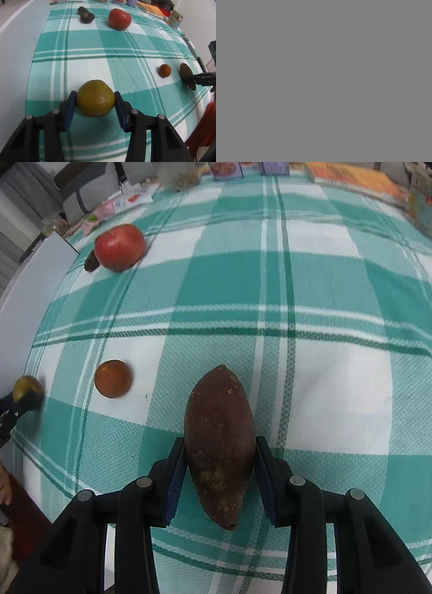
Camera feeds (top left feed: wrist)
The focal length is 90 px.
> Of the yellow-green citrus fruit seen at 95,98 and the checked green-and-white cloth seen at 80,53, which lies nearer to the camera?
The yellow-green citrus fruit
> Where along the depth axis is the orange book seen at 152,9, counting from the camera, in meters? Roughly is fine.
Approx. 0.45 m
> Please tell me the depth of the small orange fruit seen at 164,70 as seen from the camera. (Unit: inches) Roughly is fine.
Approx. 6 in
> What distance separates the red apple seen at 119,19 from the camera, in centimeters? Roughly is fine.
Approx. 22 cm
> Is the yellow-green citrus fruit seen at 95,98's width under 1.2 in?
Nope
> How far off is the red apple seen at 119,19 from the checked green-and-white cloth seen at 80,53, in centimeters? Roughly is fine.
Approx. 14 cm
